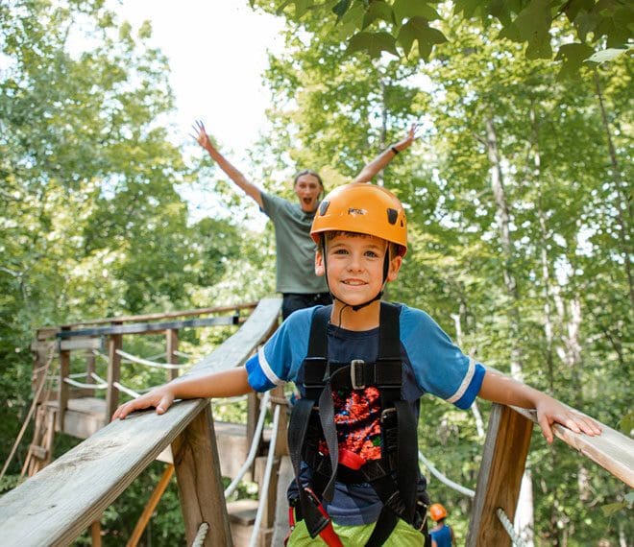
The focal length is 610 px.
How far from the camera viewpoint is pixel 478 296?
12461 millimetres

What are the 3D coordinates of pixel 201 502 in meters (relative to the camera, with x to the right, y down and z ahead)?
(-0.35, 0.68, 1.82)

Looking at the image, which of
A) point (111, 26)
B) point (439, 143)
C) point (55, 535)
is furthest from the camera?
point (111, 26)

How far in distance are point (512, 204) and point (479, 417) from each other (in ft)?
15.7

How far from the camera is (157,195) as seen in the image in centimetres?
1891

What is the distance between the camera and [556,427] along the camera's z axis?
1.51m

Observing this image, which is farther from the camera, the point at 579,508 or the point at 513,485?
the point at 579,508

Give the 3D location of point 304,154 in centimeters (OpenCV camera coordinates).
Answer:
(-26, -261, 1341)

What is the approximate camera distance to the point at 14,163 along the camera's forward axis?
1332 cm

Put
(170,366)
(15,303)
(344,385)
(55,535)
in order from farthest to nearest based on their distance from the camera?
(15,303) → (170,366) → (344,385) → (55,535)

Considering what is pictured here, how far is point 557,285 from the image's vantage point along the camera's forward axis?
12.7 m

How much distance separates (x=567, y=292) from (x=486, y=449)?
11.8m

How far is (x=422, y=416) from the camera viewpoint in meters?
15.3

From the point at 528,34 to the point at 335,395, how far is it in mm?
1359

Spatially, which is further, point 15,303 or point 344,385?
point 15,303

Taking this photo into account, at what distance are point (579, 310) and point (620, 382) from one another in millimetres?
3876

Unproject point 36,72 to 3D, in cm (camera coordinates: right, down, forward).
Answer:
(-656, -470, 1423)

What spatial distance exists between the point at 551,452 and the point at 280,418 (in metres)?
11.0

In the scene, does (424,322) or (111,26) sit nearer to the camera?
(424,322)

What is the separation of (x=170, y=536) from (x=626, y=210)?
44.0 ft

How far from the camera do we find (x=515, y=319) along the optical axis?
38.3ft

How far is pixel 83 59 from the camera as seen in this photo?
17906 mm

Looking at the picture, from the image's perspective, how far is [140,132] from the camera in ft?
65.9
